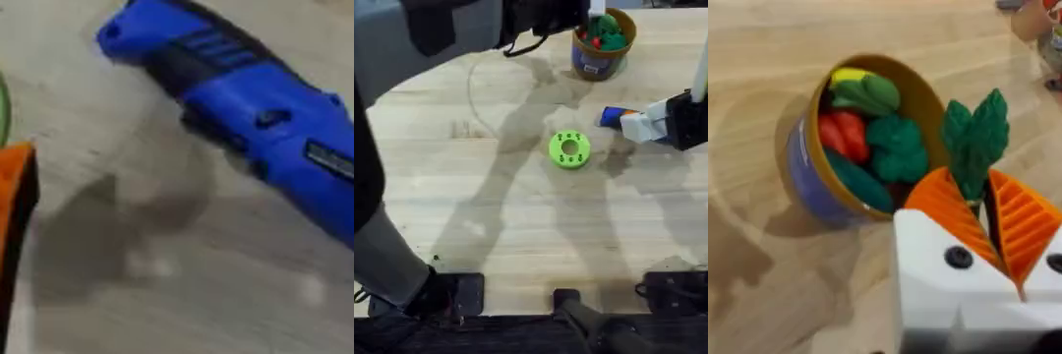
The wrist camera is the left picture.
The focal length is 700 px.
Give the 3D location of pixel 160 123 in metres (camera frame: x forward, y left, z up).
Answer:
(0.350, 0.009, 0.027)

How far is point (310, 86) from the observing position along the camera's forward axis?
1.079ft

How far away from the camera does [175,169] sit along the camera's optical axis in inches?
13.77

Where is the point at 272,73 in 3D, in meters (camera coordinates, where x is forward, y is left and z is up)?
(0.319, -0.044, 0.048)

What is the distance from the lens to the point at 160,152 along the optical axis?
349 millimetres

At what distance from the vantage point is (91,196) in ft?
1.14

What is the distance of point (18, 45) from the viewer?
13.64 inches

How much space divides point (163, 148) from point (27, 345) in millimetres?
114

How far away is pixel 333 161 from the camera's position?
1.023 feet

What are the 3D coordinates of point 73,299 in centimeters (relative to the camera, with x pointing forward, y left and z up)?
(34.4, 4.9, -5.8)

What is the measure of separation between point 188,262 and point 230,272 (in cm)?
2.1

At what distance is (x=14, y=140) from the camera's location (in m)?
0.34

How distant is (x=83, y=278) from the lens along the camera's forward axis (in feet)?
1.13

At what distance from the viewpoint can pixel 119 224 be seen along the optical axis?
0.35m
